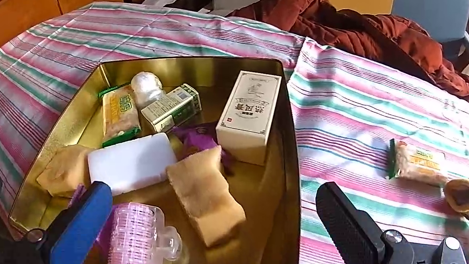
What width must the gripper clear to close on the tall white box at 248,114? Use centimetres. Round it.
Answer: ~5 centimetres
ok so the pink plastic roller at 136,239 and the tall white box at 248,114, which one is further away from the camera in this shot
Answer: The tall white box
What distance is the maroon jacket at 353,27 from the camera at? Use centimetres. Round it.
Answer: ~50 centimetres
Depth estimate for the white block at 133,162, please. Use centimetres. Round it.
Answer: ~25 centimetres
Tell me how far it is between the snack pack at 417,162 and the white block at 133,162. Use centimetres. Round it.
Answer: ~34 centimetres
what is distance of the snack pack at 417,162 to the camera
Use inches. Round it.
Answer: ~9 inches
